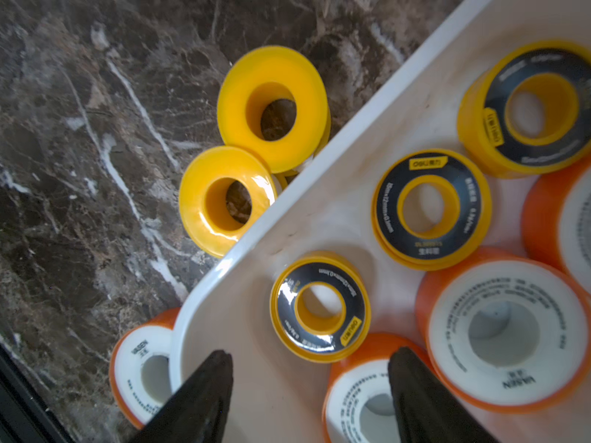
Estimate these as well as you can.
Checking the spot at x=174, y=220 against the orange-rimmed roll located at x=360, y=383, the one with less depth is the orange-rimmed roll located at x=360, y=383.
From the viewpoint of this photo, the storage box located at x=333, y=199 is 14.3 cm away.
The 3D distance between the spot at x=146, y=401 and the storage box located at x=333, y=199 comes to 17.1 cm.
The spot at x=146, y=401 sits 16.8 cm from the camera.
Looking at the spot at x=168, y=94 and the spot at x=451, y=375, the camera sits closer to the spot at x=451, y=375.
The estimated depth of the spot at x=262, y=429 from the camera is 12.5 cm.
